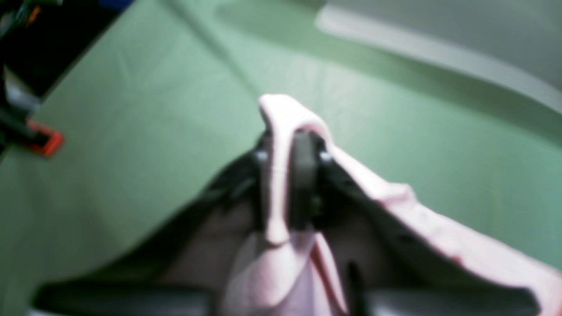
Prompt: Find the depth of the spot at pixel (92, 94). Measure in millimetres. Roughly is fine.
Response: 337 mm

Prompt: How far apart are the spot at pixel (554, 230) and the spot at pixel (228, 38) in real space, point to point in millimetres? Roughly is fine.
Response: 537 mm

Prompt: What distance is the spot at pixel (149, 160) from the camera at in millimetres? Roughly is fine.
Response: 298 mm

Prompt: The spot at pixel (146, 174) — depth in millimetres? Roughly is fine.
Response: 289 mm

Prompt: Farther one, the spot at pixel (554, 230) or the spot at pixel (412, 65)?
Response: the spot at pixel (412, 65)

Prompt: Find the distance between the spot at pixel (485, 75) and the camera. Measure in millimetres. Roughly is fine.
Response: 405 mm

